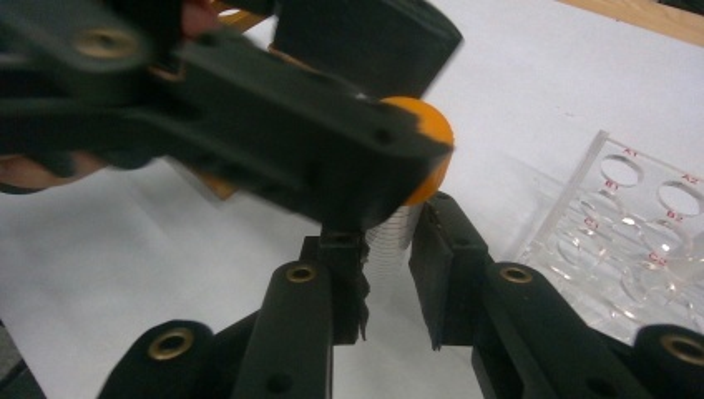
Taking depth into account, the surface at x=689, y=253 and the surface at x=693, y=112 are 20.4 cm apart.
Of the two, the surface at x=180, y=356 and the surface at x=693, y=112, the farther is the surface at x=693, y=112.
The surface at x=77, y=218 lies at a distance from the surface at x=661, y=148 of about 40.5 cm.
